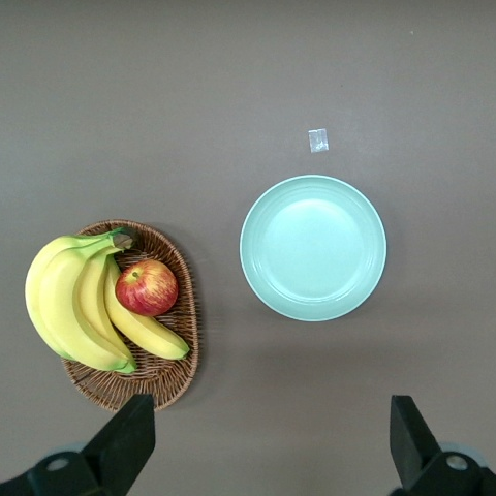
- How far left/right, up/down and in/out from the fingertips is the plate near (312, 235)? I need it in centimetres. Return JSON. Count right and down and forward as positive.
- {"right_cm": 2.9, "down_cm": -5.2, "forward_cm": 39.7}
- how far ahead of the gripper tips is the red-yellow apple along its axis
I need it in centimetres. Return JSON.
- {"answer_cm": 34.6}
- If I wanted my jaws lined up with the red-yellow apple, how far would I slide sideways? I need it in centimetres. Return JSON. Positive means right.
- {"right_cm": -18.4}
